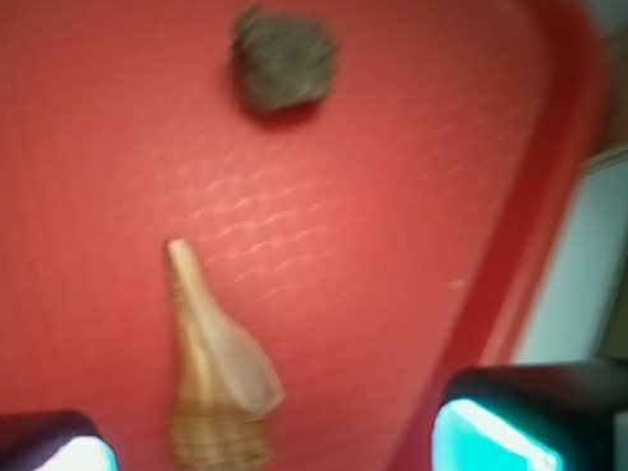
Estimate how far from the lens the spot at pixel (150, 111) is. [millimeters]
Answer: ~143 millimeters
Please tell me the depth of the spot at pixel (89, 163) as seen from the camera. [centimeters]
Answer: ~14 centimeters
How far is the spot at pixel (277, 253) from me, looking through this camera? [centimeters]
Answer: ~15 centimeters
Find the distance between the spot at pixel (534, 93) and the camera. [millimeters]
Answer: ~181 millimeters
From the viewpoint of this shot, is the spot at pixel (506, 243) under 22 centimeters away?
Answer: Yes
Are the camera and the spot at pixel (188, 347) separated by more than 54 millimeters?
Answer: Yes
